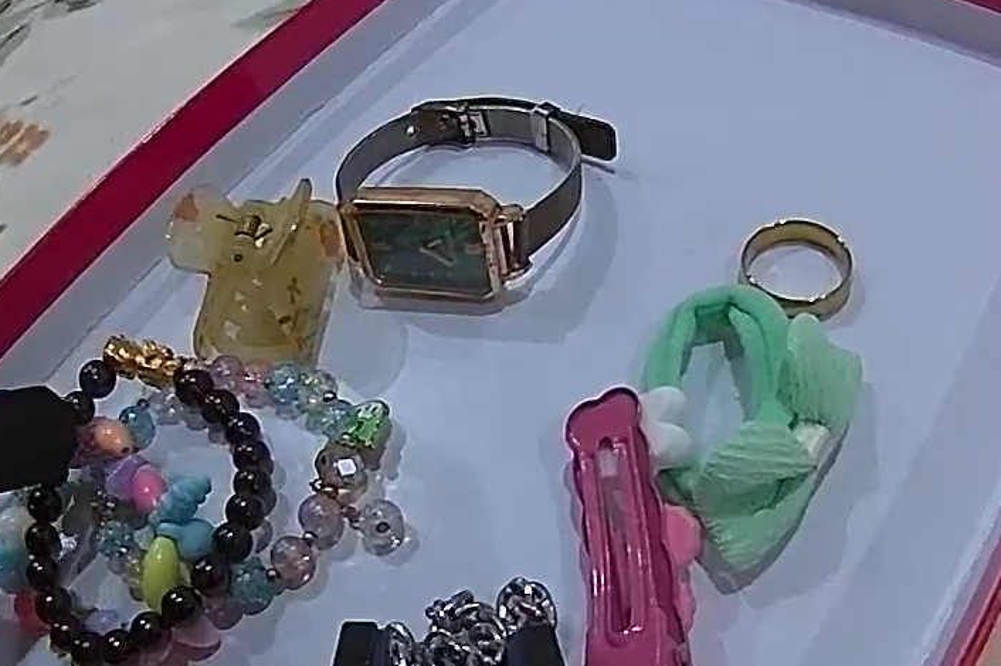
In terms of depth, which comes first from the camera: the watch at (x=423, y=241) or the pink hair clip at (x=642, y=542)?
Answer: The pink hair clip, I think.
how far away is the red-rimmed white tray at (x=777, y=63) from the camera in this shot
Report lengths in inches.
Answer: 7.5 inches or so.
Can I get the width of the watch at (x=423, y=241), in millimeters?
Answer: I'd say 49 millimeters.
